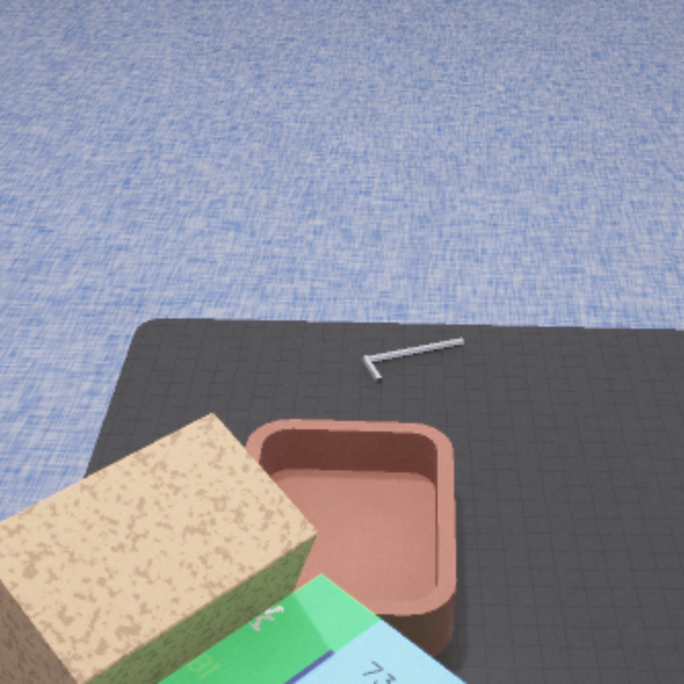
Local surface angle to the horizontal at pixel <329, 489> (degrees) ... 0
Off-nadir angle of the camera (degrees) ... 57
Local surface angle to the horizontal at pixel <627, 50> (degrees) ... 0
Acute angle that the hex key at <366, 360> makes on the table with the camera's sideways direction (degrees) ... 19
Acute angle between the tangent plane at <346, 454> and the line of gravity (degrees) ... 0
